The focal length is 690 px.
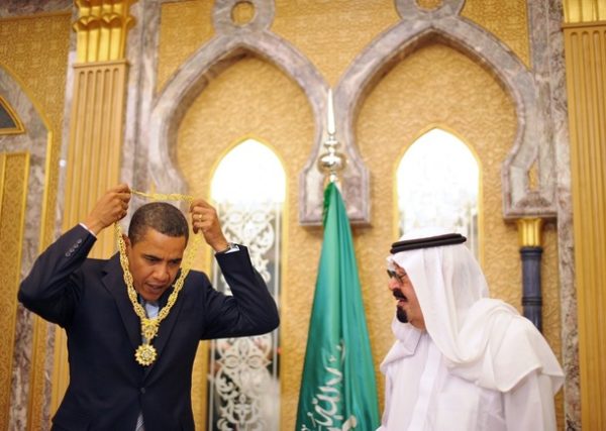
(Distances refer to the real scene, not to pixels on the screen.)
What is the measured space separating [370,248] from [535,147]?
1071 millimetres

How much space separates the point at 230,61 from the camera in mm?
4426

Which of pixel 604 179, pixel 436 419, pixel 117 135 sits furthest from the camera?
pixel 117 135

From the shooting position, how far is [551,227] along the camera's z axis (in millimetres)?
3729

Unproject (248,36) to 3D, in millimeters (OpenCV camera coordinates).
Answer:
(-336, -1113, 4293)

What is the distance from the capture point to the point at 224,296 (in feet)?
8.58

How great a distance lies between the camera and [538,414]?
2.08 meters

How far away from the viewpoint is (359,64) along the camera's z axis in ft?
13.5

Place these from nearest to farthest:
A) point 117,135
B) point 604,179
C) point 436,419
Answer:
point 436,419 < point 604,179 < point 117,135

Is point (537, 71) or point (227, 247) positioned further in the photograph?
point (537, 71)

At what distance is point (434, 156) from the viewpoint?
4039 millimetres

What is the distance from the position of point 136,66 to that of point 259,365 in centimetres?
201

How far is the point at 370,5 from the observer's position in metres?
4.20

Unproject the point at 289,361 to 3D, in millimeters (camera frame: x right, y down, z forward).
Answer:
(-79, 849, 3996)

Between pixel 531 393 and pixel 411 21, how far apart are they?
261 cm

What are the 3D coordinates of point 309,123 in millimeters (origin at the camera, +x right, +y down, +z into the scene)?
(41, -569, 4266)

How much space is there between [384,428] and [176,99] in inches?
102

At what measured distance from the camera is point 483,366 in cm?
216

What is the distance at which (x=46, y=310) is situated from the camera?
7.30ft

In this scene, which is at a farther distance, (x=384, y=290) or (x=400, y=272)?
(x=384, y=290)

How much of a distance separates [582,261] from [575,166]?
0.50m

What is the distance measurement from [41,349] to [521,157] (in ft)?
10.1

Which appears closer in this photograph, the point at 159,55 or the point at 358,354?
the point at 358,354
